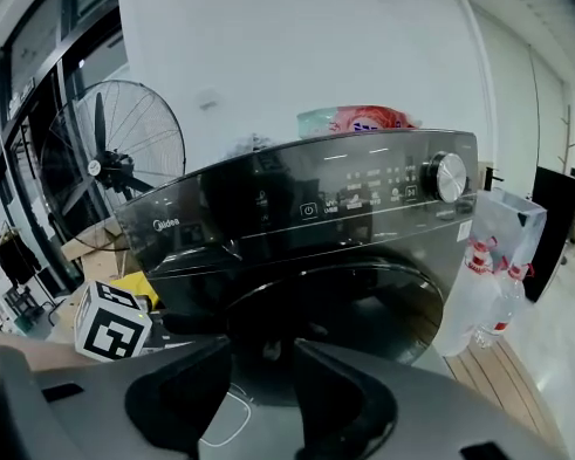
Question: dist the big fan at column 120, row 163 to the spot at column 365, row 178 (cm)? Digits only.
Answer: 91.1

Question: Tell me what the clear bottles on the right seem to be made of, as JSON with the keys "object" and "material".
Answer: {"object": "bottles", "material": "plastic"}

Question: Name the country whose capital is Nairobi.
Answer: Kenya

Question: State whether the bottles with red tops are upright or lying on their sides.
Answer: Upright

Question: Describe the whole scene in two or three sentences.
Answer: A dark front-loading Midea machine stands in the middle of a bright indoor space, with a colourful soft package on top and the gripper's dark fingers in front of it. A large black fan and a cube with a black-and-white marker are on the left. Clear bottles with red tops stand on the right.

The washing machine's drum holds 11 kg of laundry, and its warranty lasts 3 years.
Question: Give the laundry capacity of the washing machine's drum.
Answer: The washing machine's drum holds 11 kg of laundry.

